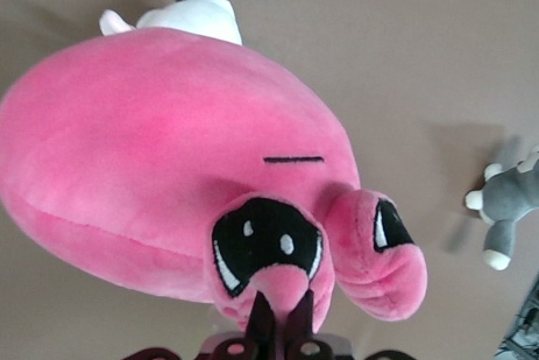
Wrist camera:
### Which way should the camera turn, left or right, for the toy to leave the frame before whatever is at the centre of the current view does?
right

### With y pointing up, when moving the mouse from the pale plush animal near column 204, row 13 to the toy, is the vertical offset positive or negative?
negative

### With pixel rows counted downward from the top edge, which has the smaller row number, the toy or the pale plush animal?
the pale plush animal

